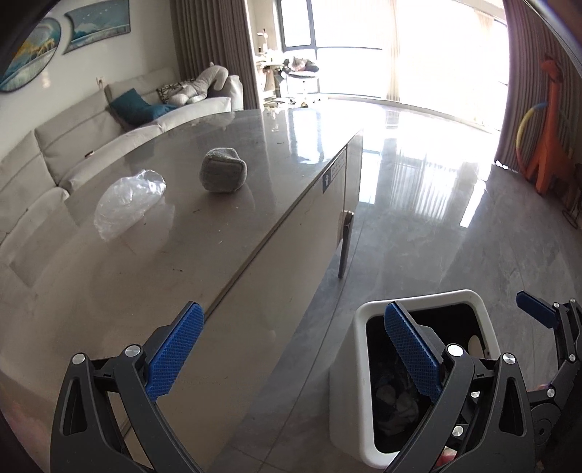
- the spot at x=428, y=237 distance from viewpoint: 725 mm
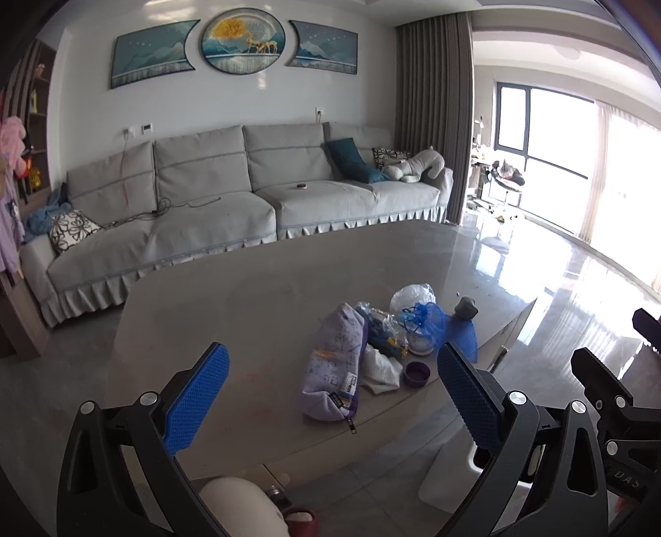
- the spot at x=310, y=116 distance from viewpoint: 2101 mm
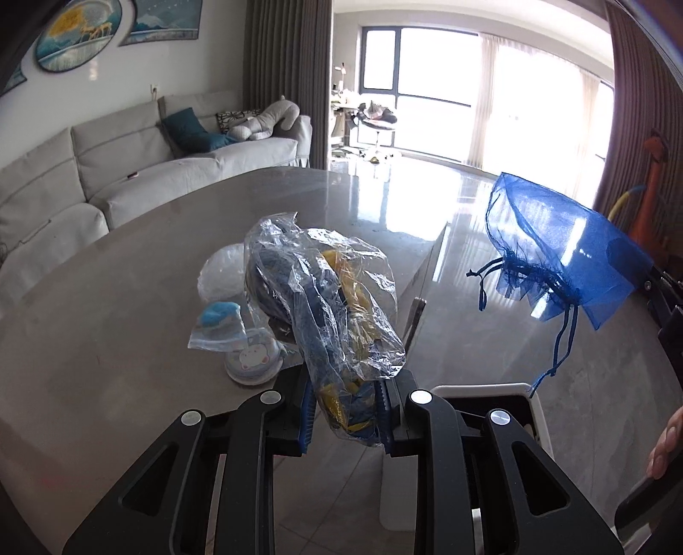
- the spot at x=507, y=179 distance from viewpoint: 145 mm
